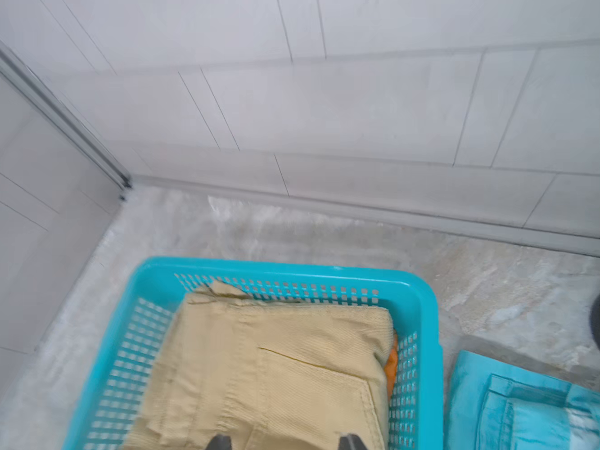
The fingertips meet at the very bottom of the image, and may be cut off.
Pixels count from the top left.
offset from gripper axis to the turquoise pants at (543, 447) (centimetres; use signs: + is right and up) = [+21.6, -15.4]
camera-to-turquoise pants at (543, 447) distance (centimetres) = 25.6
